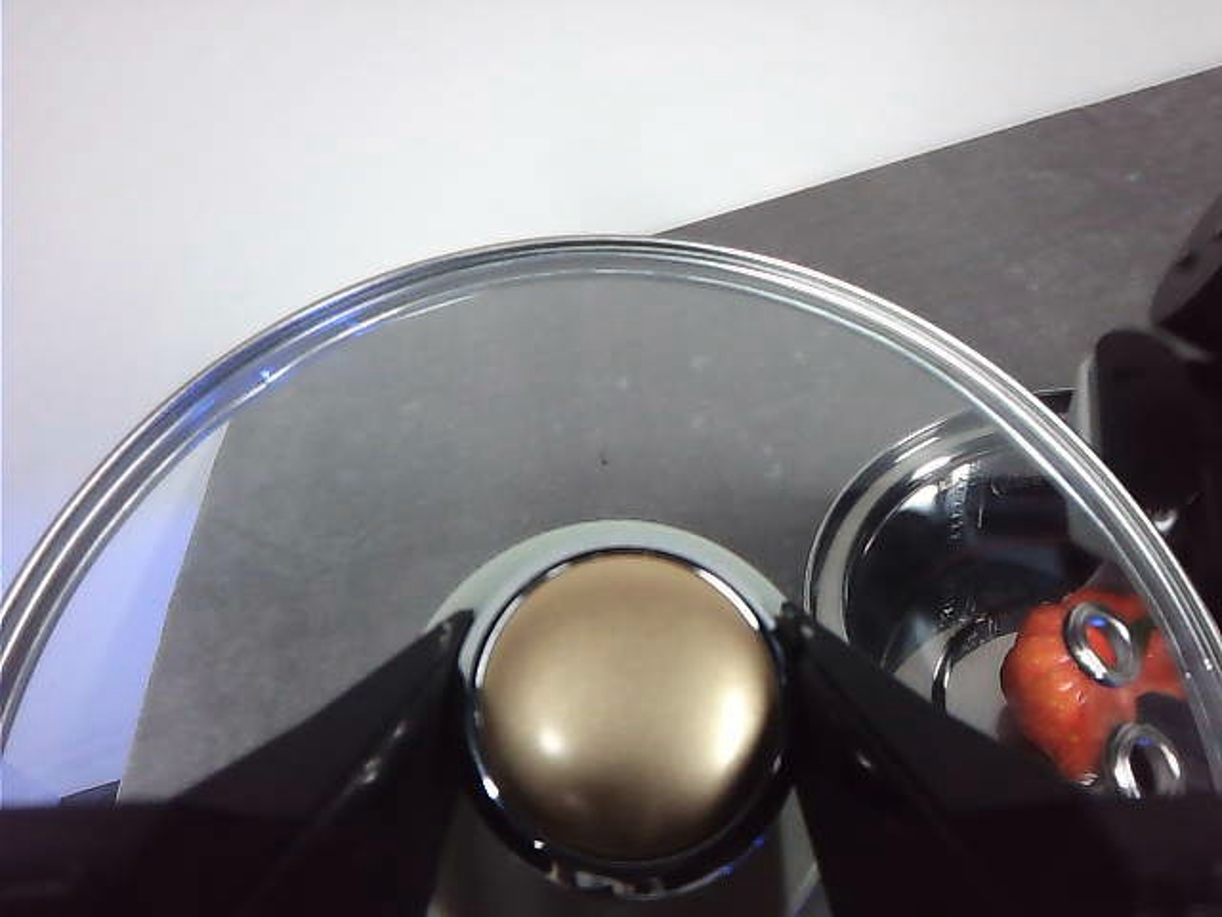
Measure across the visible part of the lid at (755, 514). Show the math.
Actual size ≈ 20.0 cm
Edge pixels: (53, 524), (1138, 509)
Size in pixels = sqrt((1138 - 53)^2 + (524 - 509)^2) = 1085 px
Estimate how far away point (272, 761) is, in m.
0.086
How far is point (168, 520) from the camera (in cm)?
75.7
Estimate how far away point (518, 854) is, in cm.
10.1
